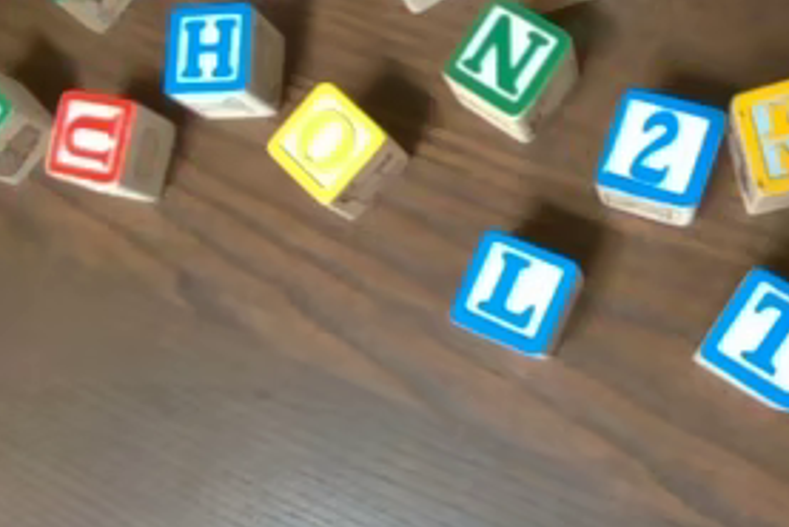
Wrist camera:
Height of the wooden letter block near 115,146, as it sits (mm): 31
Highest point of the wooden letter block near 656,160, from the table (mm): 31
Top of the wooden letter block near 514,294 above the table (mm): 31
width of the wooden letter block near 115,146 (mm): 40
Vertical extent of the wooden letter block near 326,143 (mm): 31
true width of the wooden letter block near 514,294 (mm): 32
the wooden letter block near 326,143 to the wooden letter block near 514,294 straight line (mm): 77
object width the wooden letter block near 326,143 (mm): 37
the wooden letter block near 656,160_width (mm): 30
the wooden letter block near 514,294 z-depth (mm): 274
